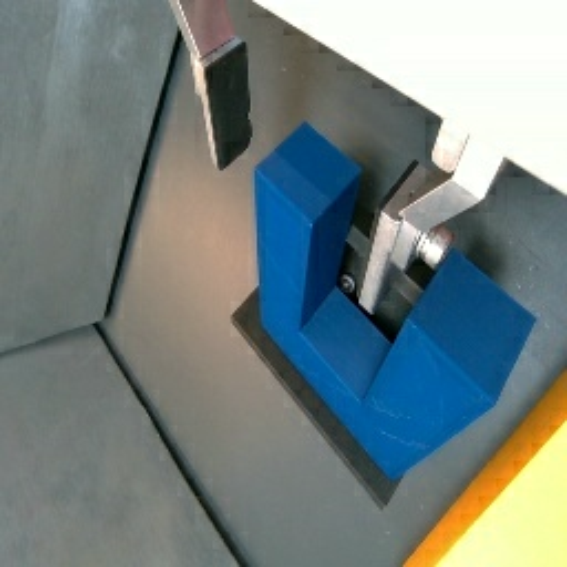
the spot at 109,479/the spot at 311,260 closer to camera: spot at 311,260
the spot at 258,373/the spot at 548,470 farther from lens: spot at 258,373
less depth (the spot at 280,89 vs the spot at 419,266): spot at 419,266
